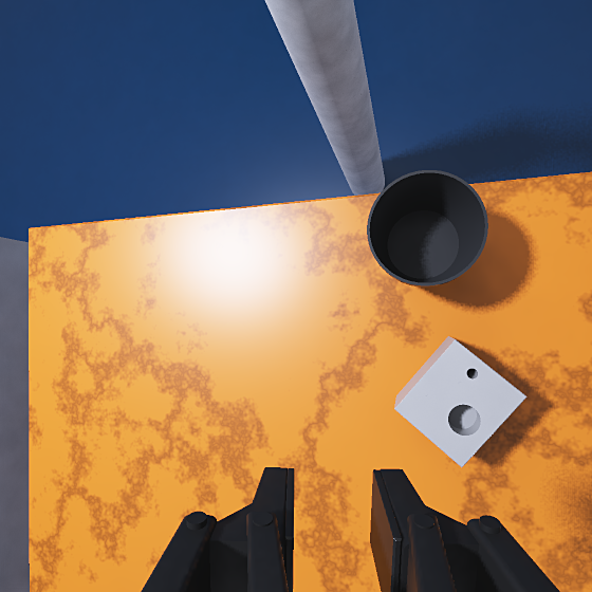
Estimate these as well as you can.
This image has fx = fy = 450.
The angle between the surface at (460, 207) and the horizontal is 82°.
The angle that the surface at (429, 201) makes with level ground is 79°.
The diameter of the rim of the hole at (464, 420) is 2.1 cm.
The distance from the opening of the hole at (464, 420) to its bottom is 1.9 cm.
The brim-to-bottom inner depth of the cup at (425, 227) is 7.1 cm.
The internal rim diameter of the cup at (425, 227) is 7.3 cm.
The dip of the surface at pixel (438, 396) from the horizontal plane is 0°.
